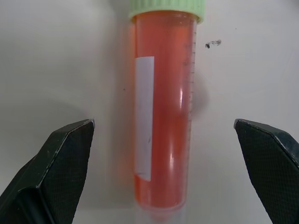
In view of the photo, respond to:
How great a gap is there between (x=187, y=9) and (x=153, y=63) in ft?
0.084

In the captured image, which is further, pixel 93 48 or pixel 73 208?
pixel 93 48

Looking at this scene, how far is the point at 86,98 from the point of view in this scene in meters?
0.105

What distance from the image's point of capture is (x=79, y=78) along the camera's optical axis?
0.103m

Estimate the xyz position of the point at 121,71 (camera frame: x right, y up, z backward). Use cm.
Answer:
(-1.5, 2.1, -10.6)

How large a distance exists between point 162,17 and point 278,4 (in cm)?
8.3

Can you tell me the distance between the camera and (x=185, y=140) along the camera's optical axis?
10.1 cm

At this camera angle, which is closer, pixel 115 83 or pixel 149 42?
pixel 149 42

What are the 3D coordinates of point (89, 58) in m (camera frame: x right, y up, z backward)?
(-0.030, 0.027, -0.102)

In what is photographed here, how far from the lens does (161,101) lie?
0.091m

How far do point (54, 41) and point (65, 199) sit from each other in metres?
0.073

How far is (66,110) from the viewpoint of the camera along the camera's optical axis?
0.343 ft

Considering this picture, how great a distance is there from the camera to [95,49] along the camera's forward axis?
4.01 inches

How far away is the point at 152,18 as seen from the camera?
83 millimetres

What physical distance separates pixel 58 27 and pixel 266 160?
0.357ft

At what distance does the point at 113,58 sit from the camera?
4.11 inches
